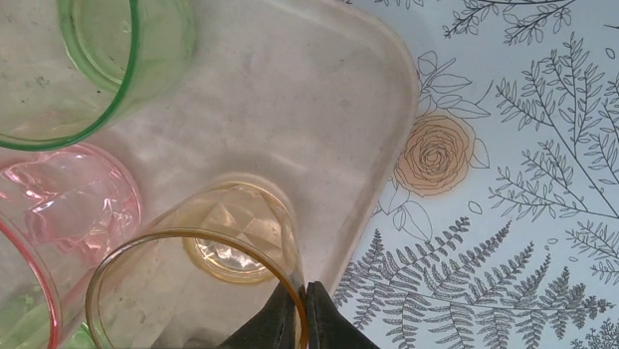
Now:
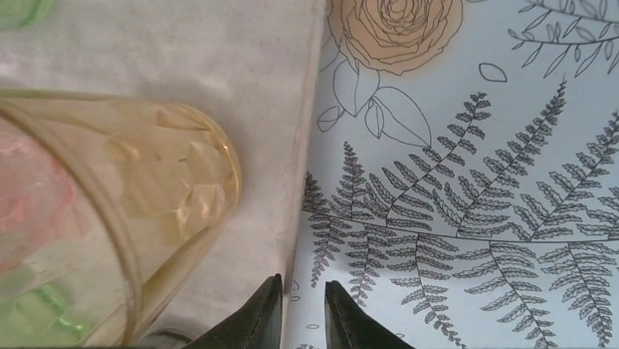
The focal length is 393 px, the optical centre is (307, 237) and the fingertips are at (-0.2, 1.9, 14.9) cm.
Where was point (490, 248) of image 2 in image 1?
[449, 306]
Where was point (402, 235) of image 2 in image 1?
[398, 292]
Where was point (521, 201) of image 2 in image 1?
[474, 281]
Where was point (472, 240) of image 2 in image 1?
[440, 300]
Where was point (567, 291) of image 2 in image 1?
[486, 335]
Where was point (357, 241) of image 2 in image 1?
[367, 292]
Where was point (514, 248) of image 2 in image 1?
[463, 308]
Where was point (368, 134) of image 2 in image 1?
[393, 226]
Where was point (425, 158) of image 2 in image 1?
[424, 247]
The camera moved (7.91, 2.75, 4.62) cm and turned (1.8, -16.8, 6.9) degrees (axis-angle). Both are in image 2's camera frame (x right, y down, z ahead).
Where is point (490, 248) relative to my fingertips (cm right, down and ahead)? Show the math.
In image 1: (449, 306)
Lens distortion: small
Corrected for the turn = (449, 306) rotated by (-1.8, 16.8, -6.9) degrees = (611, 304)
Disparity in x = 611 - 490 = 121 px
Pixels from centre = 611 - 307 = 304 px
Depth = (focal length * move right - pixels from centre * move ahead) / disparity = (393 * 7.91 - 304 * 4.62) / 121 = (3108.63 - 1404.48) / 121 = 1704.15 / 121 = 14.1 cm
Right of the camera = (x - centre x) * depth / focal length = (490 - 307) * 14.1 / 393 = 6.6 cm
Down from the camera = (y - centre y) * depth / focal length = (248 - 237) * 14.1 / 393 = 0.4 cm
Offset = (right, down, depth) - fingertips = (6.6, 0.4, 14.1) - (-0.2, 1.9, 14.9) = (6.8, -1.5, -0.8) cm
If I closed now, would that point be between the fingertips? no
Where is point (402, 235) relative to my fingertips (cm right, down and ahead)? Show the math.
In image 1: (398, 292)
Lens distortion: small
Corrected for the turn = (398, 292) rotated by (-1.8, 16.8, -6.9) degrees = (541, 292)
Disparity in x = 541 - 402 = 139 px
Pixels from centre = 541 - 307 = 234 px
Depth = (focal length * move right - pixels from centre * move ahead) / disparity = (393 * 7.91 - 234 * 4.62) / 139 = (3108.63 - 1081.08) / 139 = 2027.55 / 139 = 14.6 cm
Right of the camera = (x - centre x) * depth / focal length = (402 - 307) * 14.6 / 393 = 3.5 cm
Down from the camera = (y - centre y) * depth / focal length = (235 - 237) * 14.6 / 393 = -0.1 cm
Offset = (right, down, depth) - fingertips = (3.5, -0.1, 14.6) - (-0.2, 1.9, 14.9) = (3.7, -2.0, -0.3) cm
If I closed now, would that point be between the fingertips? maybe
